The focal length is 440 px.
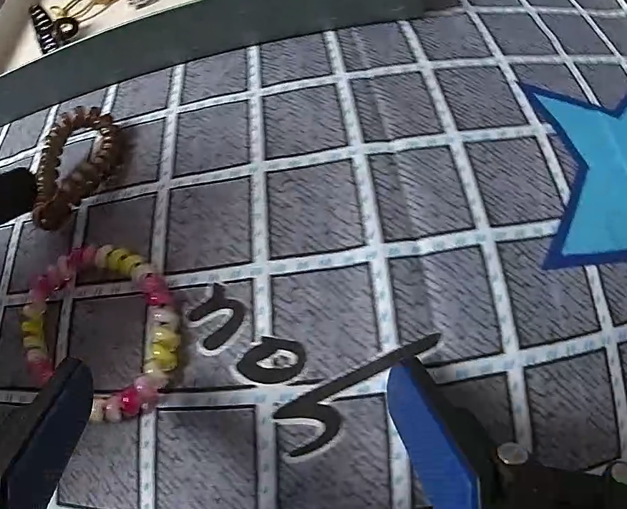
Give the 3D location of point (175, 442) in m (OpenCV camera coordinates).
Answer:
(-0.042, 0.060, 0.126)

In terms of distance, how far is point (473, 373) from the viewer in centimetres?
12.6

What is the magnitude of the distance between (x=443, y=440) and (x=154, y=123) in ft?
0.577

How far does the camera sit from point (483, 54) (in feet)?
0.600

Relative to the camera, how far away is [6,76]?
18.0 cm

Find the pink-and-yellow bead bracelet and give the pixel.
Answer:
(107, 334)

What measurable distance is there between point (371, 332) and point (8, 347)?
142 mm

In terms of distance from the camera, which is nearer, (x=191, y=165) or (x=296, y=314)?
(x=296, y=314)

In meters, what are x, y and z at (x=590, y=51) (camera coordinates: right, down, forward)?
(0.150, -0.102, 0.179)

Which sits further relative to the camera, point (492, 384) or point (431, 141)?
point (431, 141)

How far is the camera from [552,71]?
0.175 metres

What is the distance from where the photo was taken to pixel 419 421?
95 millimetres

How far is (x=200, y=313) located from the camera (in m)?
0.145

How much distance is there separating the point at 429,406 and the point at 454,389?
3.6cm

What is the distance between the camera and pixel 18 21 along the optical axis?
0.264m

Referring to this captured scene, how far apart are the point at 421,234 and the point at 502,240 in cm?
2.9

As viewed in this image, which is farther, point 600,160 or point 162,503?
point 600,160

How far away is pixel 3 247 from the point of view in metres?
0.169
